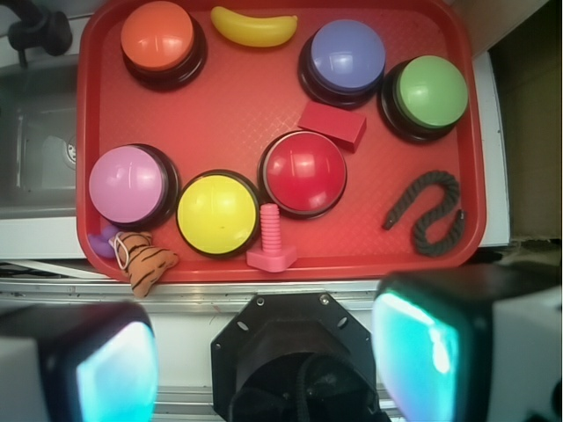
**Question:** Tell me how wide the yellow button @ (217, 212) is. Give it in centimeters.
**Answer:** Best guess: 7.6 cm.

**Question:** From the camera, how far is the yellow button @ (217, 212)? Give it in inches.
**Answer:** About 10.3 in.

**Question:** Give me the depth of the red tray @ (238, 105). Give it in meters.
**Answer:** That's 0.293 m.

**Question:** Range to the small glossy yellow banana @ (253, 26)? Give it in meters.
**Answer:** Estimated at 0.277 m.

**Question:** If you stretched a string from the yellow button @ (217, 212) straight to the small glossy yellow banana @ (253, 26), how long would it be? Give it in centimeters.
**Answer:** Around 18.6 cm.

